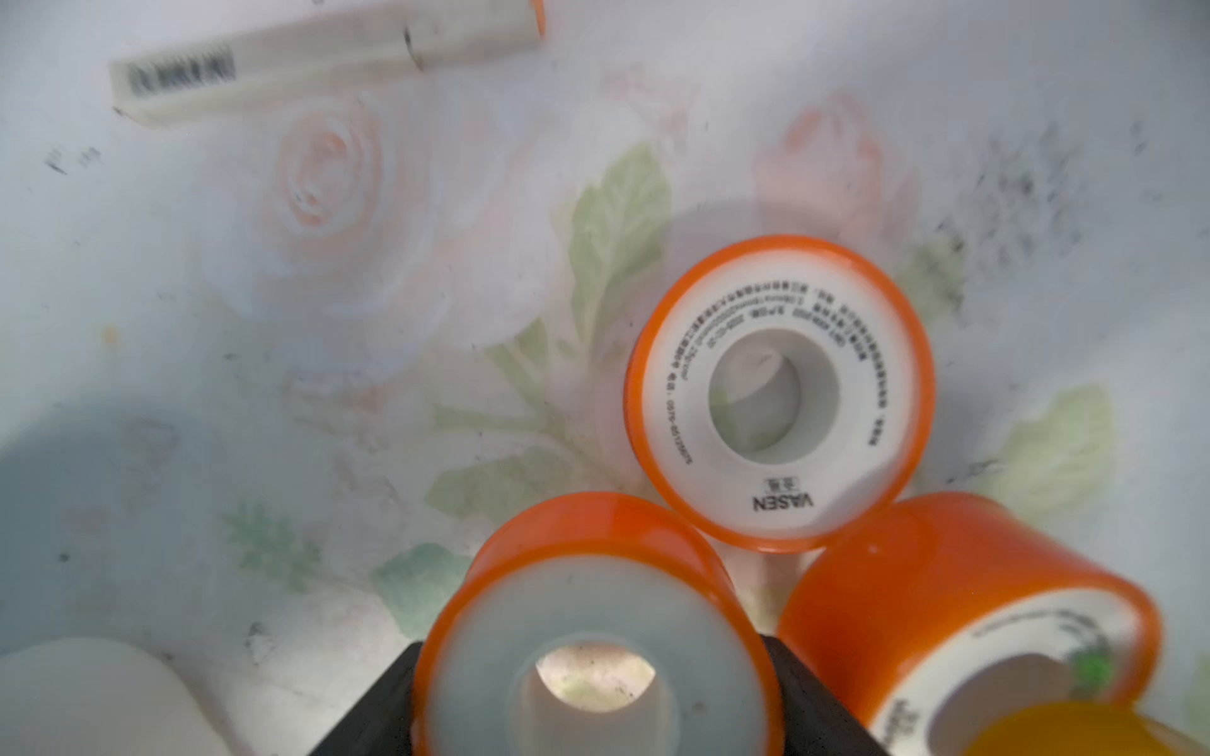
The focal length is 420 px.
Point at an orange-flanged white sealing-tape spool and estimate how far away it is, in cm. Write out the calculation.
Position in the image: (788, 292)
Endpoints: (648, 474), (912, 309)
Span in pixels = √((912 - 648)² + (474 - 309)²) = 311 px
Actual span ≈ 7.4 cm
Distance = focal length · actual span / span in pixels = 420 · 7.4 / 311 = 10.0 cm
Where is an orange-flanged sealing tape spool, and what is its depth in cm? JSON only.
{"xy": [947, 618], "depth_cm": 7.8}
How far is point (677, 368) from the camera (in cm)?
10.7
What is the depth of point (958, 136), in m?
0.116
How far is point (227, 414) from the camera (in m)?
0.133
